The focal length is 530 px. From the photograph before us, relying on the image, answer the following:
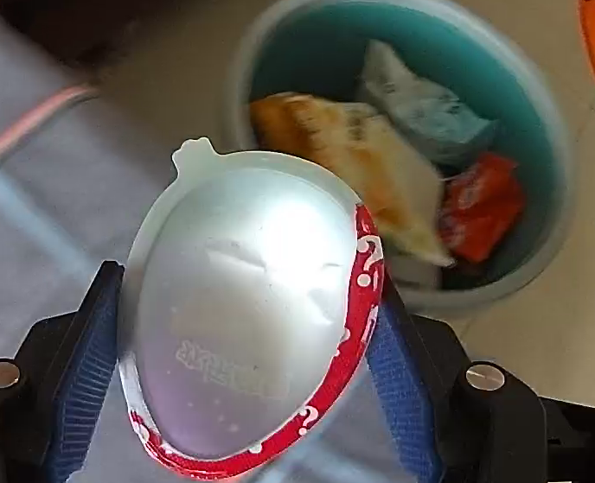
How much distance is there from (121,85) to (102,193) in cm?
62.1

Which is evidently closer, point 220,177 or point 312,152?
point 220,177

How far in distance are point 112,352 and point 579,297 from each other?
850 millimetres

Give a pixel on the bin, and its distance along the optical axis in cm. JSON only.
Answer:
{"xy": [253, 49], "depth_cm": 29.3}

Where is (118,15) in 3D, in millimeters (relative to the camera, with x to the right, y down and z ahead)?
(-228, -287, 610)

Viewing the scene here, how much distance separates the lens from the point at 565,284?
31.06 inches

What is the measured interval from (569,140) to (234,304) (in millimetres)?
301

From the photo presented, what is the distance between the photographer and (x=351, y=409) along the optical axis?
0.179 meters

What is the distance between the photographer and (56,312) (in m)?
0.168

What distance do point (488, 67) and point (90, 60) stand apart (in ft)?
1.960

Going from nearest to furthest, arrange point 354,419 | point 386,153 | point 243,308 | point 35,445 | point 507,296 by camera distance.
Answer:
point 35,445
point 243,308
point 354,419
point 507,296
point 386,153

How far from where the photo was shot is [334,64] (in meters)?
0.381

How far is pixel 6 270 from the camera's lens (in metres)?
0.168

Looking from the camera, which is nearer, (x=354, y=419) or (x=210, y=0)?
(x=354, y=419)

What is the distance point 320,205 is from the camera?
0.114 m

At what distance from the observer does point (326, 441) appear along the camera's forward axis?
17.3 centimetres

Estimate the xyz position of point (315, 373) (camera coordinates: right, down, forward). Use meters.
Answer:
(0.004, 0.027, 0.106)

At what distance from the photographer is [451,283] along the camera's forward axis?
352mm
